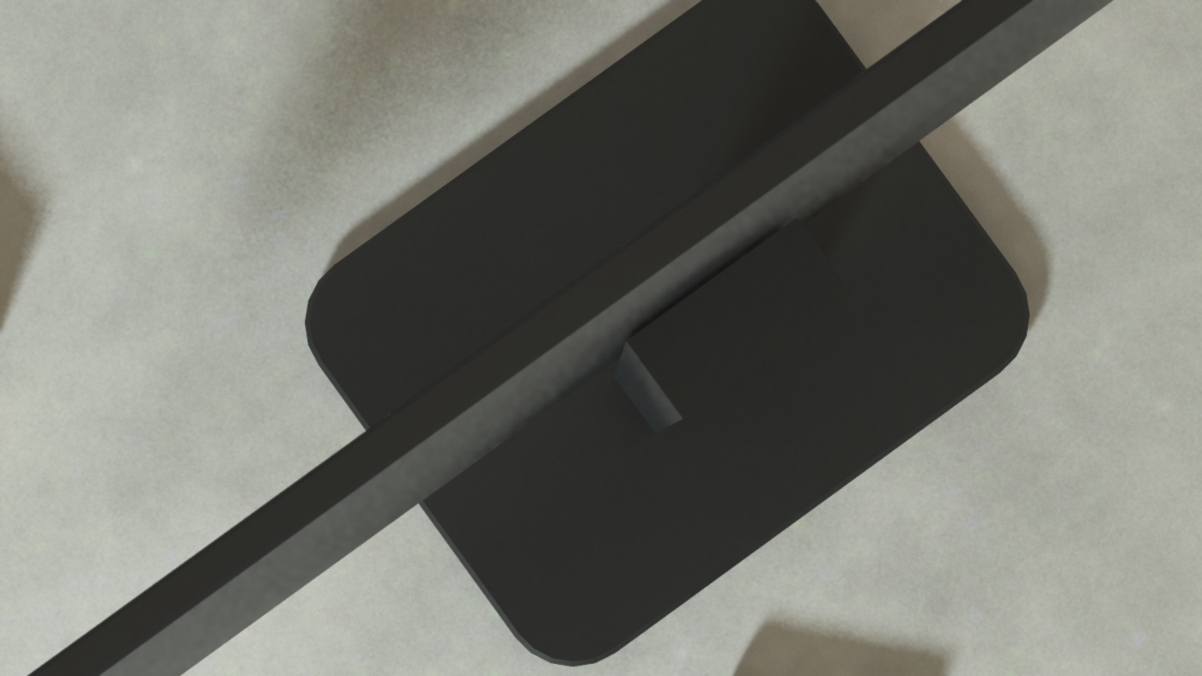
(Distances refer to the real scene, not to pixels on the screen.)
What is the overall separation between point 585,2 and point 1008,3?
19.40 inches

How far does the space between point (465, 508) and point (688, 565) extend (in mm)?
81

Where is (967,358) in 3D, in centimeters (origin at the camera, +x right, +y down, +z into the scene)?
(13.0, 0.7, 101.2)

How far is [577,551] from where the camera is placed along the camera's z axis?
39.66 inches

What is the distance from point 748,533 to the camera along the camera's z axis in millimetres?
1008

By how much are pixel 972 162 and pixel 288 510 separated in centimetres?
53.2

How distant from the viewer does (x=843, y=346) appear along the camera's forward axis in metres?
1.012

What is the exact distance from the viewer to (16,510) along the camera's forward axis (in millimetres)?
1017

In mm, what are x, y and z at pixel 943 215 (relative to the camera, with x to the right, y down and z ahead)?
(122, -43, 1014)

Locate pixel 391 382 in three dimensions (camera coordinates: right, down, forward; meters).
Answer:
(-0.074, 0.016, 1.010)

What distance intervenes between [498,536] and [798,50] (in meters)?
0.203

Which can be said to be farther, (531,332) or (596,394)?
(596,394)

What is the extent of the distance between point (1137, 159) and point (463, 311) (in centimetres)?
24.8

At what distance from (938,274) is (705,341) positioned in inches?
11.36

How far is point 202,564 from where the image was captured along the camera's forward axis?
538mm

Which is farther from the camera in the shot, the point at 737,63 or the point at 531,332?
the point at 737,63

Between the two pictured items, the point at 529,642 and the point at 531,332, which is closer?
the point at 531,332

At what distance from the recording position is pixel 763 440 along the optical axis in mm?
1010

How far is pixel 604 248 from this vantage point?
101.3cm

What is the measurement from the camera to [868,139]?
0.630m

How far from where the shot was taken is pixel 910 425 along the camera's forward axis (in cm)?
101.0
